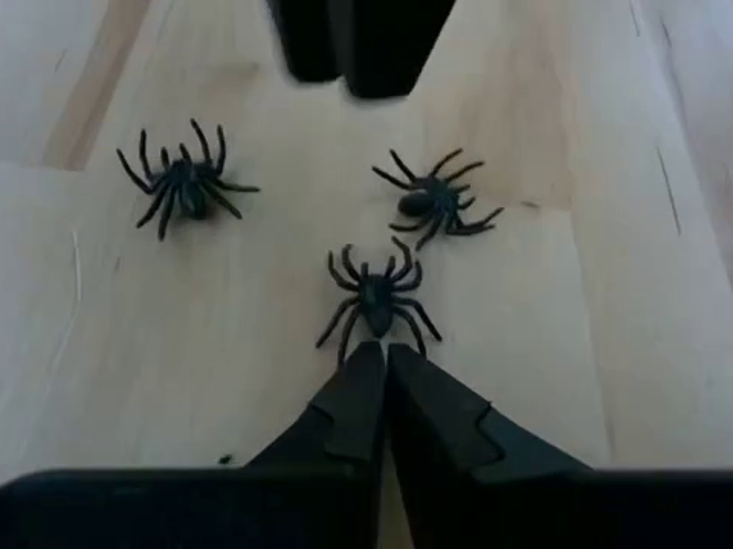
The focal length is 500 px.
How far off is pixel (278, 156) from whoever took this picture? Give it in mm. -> 132
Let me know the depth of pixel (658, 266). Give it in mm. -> 142
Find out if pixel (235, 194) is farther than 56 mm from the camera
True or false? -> True
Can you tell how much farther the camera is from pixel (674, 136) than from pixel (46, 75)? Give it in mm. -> 41
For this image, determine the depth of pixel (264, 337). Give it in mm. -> 109
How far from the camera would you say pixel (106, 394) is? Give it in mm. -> 97
